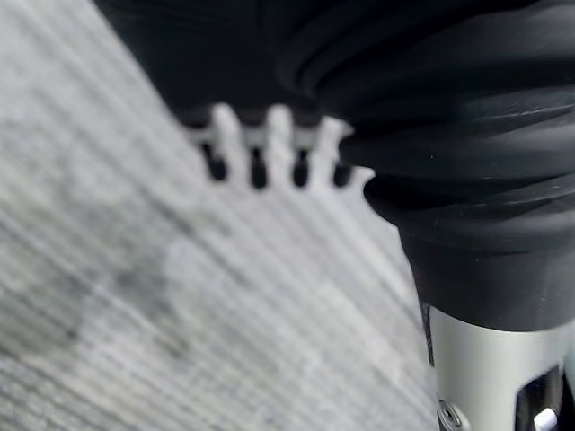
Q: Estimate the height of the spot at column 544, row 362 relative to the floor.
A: Approximately 25.3 cm.
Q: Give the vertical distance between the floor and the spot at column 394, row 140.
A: Approximately 24.5 cm.
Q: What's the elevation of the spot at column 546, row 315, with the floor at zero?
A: Approximately 25.8 cm.
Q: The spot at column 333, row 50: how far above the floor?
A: Approximately 24.2 cm.
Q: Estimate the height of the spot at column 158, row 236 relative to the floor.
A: Approximately 0.0 cm.
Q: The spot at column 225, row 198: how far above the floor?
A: Approximately 0.0 cm.
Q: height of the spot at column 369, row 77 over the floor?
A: Approximately 24.6 cm.
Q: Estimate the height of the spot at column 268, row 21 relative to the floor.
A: Approximately 23.4 cm.
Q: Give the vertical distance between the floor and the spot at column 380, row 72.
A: Approximately 24.9 cm.
